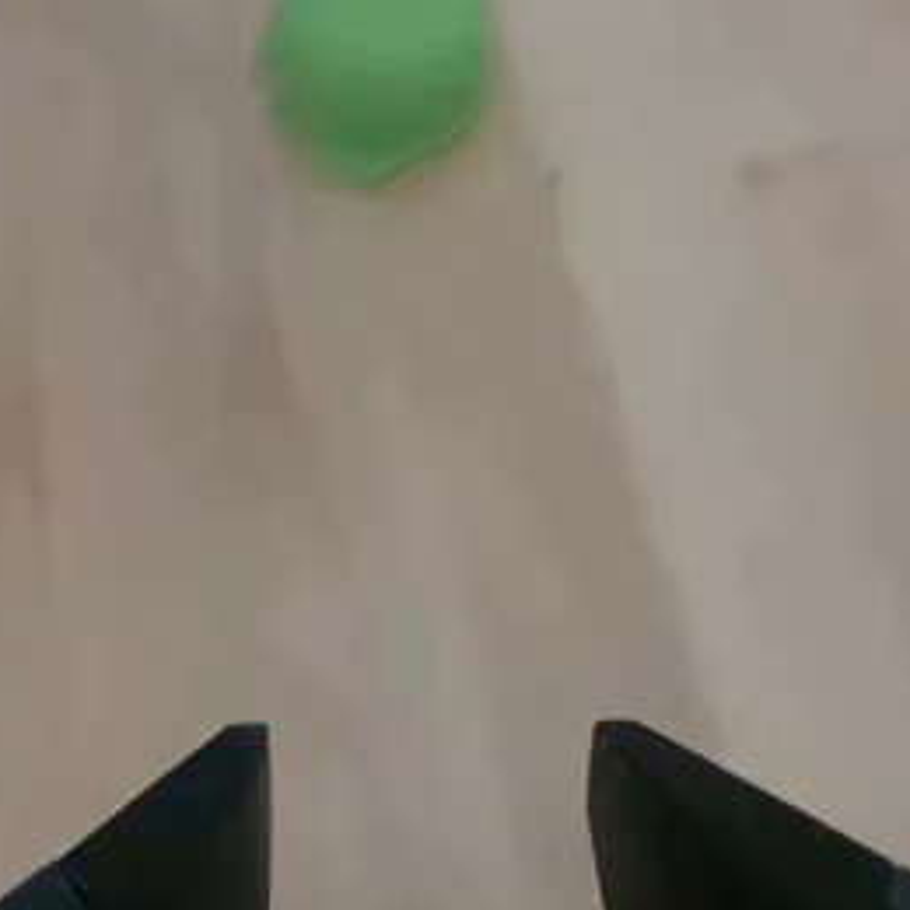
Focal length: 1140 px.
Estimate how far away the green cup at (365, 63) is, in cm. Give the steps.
Actual size ~ 6.0 cm
Opposite edges: (257, 63), (491, 63)
Size in the image = 491 - 257 = 234 px
Distance from the camera = focal length * actual size / size in the image = 1140 * 6.0 / 234 = 29.2 cm
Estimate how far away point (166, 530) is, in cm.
27.1
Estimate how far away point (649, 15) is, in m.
0.303
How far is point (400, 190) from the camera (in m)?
0.293
